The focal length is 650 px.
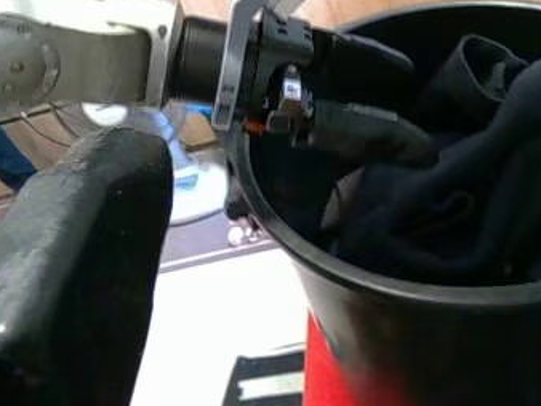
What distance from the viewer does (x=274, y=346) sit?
1.031 meters

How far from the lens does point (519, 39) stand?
1.554 feet

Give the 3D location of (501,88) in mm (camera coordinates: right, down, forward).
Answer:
(185, -92, 497)

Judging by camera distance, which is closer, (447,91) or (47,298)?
(47,298)

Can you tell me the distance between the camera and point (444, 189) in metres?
0.430

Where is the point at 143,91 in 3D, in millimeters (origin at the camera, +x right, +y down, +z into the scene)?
(-60, -54, 314)

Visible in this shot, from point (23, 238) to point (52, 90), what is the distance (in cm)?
24.9

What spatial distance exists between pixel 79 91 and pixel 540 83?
0.285 meters

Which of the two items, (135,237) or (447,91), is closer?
(135,237)

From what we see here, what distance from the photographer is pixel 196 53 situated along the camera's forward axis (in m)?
0.307

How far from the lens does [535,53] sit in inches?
18.64

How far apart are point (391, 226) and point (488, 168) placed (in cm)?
7.7

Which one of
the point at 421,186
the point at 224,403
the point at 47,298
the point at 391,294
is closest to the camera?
the point at 47,298

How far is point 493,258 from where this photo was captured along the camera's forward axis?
0.427 metres

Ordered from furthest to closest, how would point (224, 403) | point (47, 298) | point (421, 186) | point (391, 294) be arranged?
1. point (224, 403)
2. point (421, 186)
3. point (391, 294)
4. point (47, 298)

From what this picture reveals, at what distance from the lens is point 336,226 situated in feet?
1.689

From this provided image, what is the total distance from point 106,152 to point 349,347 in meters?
0.337

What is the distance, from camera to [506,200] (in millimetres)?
419

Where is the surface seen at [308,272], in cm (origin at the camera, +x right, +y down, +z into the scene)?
(2.0, 3.5, 33.3)

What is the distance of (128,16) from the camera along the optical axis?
0.293 meters

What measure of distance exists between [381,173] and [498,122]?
10.4 cm

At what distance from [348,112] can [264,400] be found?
0.727m
